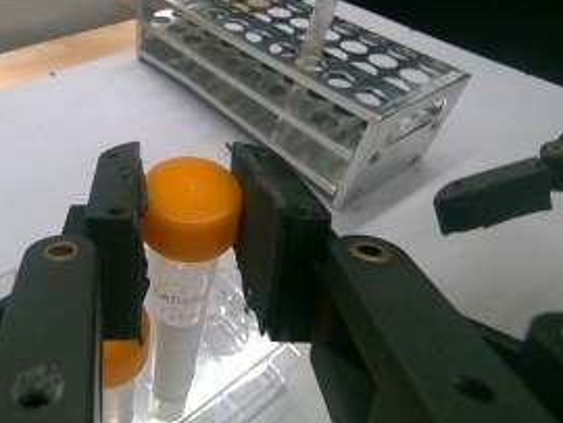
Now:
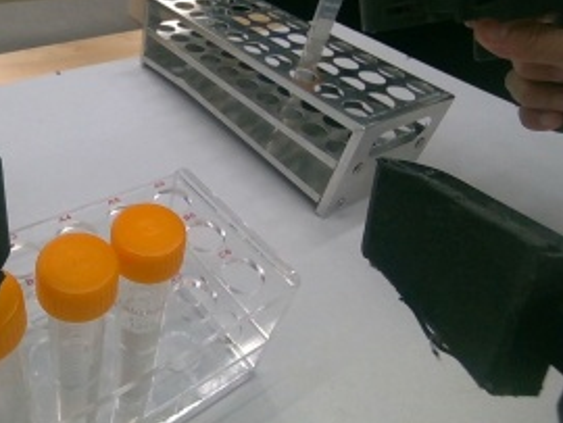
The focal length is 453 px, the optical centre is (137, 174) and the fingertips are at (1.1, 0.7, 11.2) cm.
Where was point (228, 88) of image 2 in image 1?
[229, 79]
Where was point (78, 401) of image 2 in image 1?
out of view
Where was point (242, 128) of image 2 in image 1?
[246, 119]
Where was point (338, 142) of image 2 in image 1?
[352, 132]
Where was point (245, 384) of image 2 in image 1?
[276, 399]
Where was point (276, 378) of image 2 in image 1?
[307, 390]
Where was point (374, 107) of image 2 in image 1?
[388, 93]
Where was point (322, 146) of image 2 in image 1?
[335, 138]
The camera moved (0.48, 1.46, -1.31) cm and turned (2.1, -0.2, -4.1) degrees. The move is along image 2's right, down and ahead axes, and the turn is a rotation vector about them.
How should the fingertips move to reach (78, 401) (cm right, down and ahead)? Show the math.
Same point in image 1: out of view, so can't triangulate
Depth by eye: about 13.7 cm
Right of the camera = (x - centre x) * depth / focal length = (78 - 137) * 13.7 / 453 = -1.8 cm
Down from the camera = (y - centre y) * depth / focal length = (401 - 174) * 13.7 / 453 = 6.9 cm
Offset = (right, down, depth) - fingertips = (-1.8, 6.9, 13.7) - (1.1, 0.7, 11.2) = (-2.9, 6.2, 2.5) cm
Would closing now pinch that exact spot? no
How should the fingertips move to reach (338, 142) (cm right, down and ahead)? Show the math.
Same point in image 1: (352, 132)
Lens distortion: small
Corrected for the turn = (352, 132) rotated by (-2.1, 0.2, 4.1) degrees = (355, 164)
Disparity in y = 164 - 142 = 22 px
Pixels from centre = 164 - 174 = -10 px
Depth = (focal length * move down - pixels from centre * move ahead) / disparity = (453 * 1.46 - (-10) * (-1.31)) / 22 = (661.38 - 13.1) / 22 = 648.28 / 22 = 29.5 cm
Right of the camera = (x - centre x) * depth / focal length = (338 - 137) * 29.5 / 453 = 13.1 cm
Down from the camera = (y - centre y) * depth / focal length = (142 - 174) * 29.5 / 453 = -2.1 cm
Offset = (right, down, depth) - fingertips = (13.1, -2.1, 29.5) - (1.1, 0.7, 11.2) = (12.0, -2.8, 18.3) cm
Would closing now pinch that exact spot? no
